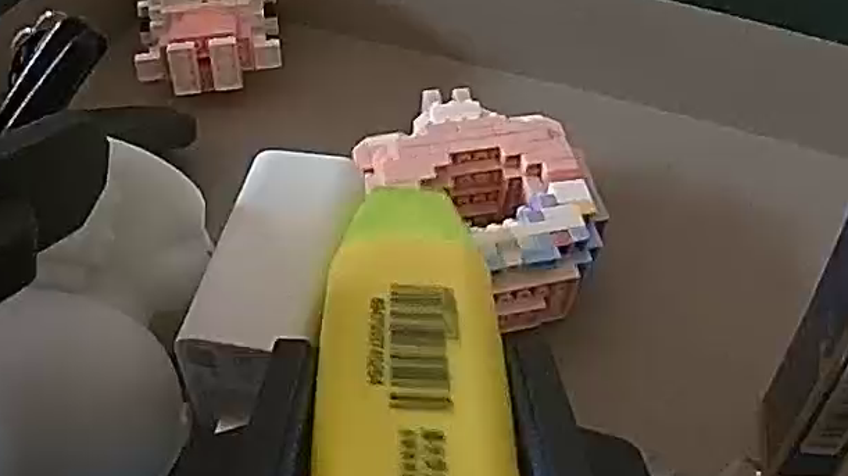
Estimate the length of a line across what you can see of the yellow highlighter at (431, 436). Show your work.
True size ≈ 2.3 cm
Edges: (312, 436), (512, 436)
Size in pixels = 512 - 312 = 200 px
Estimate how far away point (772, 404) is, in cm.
15.6
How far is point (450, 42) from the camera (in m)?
0.261
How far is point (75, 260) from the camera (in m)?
0.139
